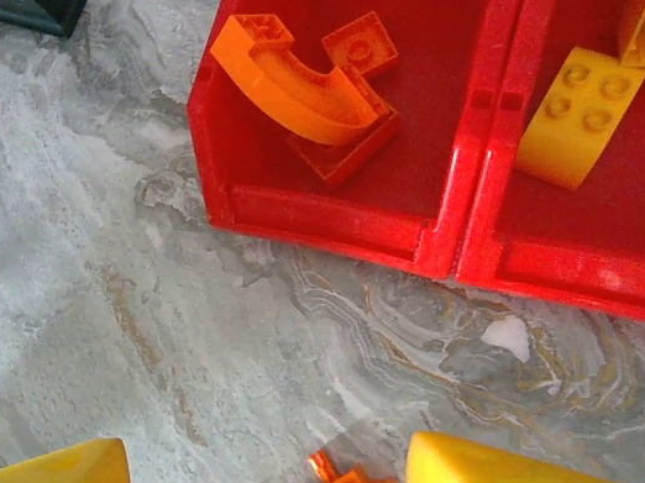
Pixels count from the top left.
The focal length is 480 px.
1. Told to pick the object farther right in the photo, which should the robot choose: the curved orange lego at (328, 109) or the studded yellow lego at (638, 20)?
the studded yellow lego
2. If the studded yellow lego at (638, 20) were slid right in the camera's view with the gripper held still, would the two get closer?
no
